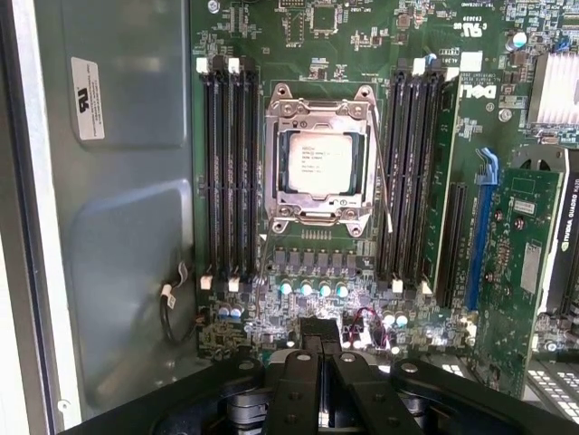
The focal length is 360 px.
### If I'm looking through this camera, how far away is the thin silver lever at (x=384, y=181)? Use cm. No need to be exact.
24 centimeters

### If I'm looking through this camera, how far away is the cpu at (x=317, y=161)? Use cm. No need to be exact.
24 centimeters

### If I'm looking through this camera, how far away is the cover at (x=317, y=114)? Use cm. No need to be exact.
24 centimeters

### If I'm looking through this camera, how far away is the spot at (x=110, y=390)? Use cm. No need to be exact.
17 centimeters

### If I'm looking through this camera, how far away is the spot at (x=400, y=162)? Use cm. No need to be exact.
24 centimeters

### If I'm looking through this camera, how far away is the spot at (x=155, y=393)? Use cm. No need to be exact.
9 centimeters

